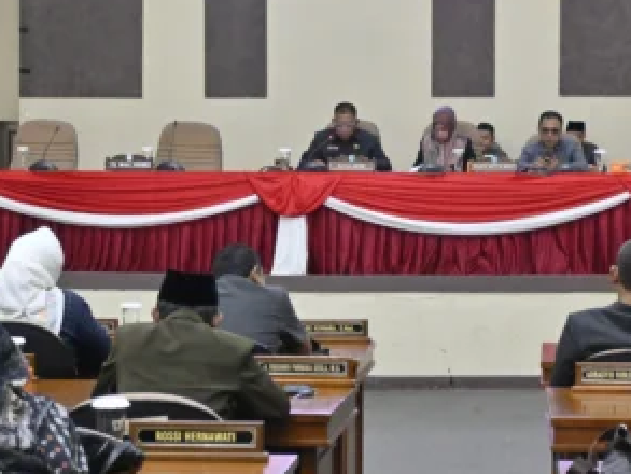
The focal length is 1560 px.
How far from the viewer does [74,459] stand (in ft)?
8.33

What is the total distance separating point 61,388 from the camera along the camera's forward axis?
445cm

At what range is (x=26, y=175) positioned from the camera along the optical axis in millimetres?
9165

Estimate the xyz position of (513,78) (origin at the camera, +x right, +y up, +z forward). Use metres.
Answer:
(1.53, 1.22, 11.97)

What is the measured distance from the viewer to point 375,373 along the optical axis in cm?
885

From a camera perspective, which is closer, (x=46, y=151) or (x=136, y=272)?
(x=136, y=272)

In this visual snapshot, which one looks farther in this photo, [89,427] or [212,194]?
[212,194]

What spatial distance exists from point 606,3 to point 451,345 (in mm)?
4192

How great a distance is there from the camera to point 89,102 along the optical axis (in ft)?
40.2

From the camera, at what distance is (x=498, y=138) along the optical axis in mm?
12007

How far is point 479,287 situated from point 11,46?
5.35 m

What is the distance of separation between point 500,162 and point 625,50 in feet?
9.72

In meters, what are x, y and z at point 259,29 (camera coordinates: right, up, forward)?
(-0.44, 1.62, 12.16)

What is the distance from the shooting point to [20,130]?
1160 centimetres

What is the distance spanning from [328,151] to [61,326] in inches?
185

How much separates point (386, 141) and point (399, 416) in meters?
4.61

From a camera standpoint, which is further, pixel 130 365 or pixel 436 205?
pixel 436 205

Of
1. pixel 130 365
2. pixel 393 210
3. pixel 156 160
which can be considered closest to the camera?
pixel 130 365

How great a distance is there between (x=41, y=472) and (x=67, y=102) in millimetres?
10003

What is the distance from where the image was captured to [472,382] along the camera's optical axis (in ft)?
28.7

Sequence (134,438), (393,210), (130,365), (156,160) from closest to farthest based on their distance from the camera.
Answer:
(134,438) → (130,365) → (393,210) → (156,160)

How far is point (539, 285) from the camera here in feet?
28.5

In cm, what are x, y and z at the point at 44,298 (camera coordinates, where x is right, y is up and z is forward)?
(-91, -21, 530)
